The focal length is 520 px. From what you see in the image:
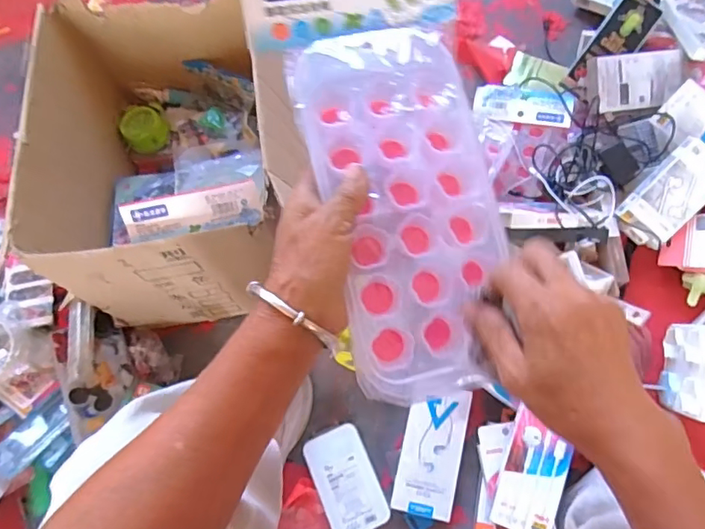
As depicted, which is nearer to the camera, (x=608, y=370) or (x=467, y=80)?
(x=608, y=370)

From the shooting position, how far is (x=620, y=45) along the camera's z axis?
31.00 inches

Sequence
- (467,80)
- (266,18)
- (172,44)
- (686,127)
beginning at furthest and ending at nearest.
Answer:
(467,80) → (172,44) → (686,127) → (266,18)

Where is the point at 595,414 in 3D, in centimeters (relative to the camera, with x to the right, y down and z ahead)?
(12.5, 7.7, 25.9)

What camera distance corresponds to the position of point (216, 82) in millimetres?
846

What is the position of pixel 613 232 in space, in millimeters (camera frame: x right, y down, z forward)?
(388, -47, 746)

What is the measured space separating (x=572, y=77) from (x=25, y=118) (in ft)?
2.532

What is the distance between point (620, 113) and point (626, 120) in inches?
0.58

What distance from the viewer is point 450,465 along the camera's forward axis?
0.704 m

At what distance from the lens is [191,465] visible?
27.8 cm

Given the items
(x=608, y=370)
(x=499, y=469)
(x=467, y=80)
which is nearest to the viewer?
(x=608, y=370)

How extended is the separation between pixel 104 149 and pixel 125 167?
49 mm

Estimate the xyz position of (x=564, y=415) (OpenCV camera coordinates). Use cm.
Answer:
(11.2, 8.0, 26.8)

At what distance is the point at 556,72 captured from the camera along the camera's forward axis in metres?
0.881

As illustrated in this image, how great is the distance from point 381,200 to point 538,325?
0.437 feet

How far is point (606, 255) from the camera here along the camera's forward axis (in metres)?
0.753

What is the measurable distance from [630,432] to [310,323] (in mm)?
181

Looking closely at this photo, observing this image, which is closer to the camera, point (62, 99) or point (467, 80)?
point (62, 99)

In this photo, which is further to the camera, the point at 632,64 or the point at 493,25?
the point at 493,25

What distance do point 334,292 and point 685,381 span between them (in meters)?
0.564

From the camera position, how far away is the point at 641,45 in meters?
0.797

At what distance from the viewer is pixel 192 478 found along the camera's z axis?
276mm

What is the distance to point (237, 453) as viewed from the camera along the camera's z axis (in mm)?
291
